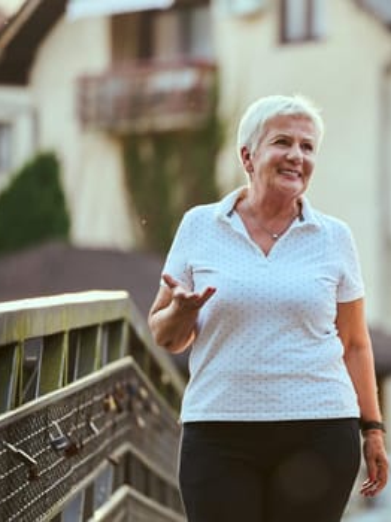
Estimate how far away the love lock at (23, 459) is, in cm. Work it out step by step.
Edges: (6, 441), (35, 480)
True size ≈ 13.0 cm
Size in the image = √((35 - 6)² + (480 - 441)²) = 49 px
Focal length ≈ 2010 px
Depth = focal length × true size / size in the image = 2010 × 13.0 / 49 = 533.3 cm
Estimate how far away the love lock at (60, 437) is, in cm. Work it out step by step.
Edges: (50, 422), (68, 447)
True size ≈ 9.1 cm
Size in the image = √((68 - 50)² + (447 - 422)²) = 31 px
Depth = focal length × true size / size in the image = 2010 × 9.1 / 31 = 590.0 cm
